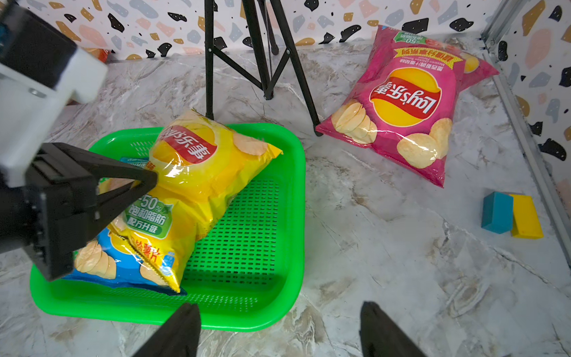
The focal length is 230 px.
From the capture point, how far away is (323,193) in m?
0.411

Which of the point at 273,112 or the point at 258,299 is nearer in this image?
the point at 258,299

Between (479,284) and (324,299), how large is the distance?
215mm

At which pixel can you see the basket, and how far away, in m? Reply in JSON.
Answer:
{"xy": [297, 220], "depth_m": 0.295}

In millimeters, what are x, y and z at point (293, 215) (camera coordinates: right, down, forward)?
(9, 45, 298)

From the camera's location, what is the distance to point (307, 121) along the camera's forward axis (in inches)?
18.98

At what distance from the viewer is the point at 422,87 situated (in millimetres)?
360

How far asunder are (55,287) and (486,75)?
0.716 metres

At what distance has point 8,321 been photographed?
1.230 ft

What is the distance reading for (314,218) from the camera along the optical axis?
1.289 feet

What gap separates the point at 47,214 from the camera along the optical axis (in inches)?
5.47

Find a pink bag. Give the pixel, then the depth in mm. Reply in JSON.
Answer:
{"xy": [403, 108], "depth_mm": 365}

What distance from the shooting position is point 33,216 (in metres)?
0.148

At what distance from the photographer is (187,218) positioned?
255mm

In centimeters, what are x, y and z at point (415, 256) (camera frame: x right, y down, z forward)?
(19.5, 11.0, 35.1)

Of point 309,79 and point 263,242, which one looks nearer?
point 263,242

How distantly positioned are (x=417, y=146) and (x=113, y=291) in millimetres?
494

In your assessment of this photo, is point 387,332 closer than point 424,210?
Yes

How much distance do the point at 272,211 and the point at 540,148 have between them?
0.509 m
